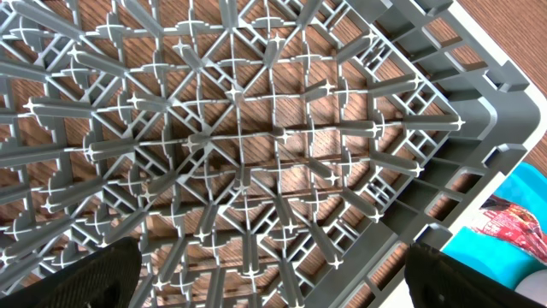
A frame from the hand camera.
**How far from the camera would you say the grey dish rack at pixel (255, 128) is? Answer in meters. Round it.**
0.30 m

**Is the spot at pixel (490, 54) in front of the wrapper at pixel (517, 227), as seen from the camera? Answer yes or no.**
yes

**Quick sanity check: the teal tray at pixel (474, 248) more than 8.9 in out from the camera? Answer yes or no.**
yes

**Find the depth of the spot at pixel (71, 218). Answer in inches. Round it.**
11 in

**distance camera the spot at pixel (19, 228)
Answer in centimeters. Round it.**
28 cm

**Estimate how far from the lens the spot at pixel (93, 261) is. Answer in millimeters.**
73 mm

